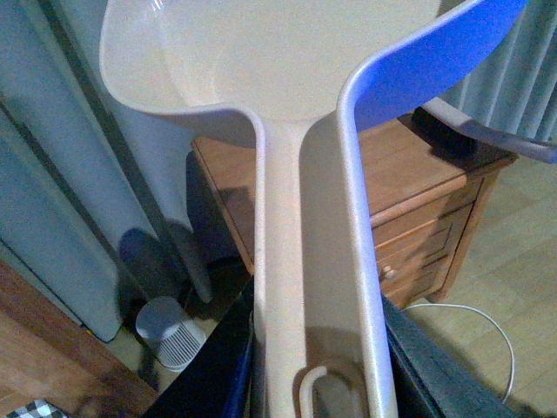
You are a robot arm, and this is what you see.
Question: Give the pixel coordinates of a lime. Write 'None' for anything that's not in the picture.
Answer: None

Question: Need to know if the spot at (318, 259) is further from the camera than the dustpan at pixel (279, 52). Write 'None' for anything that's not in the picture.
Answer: No.

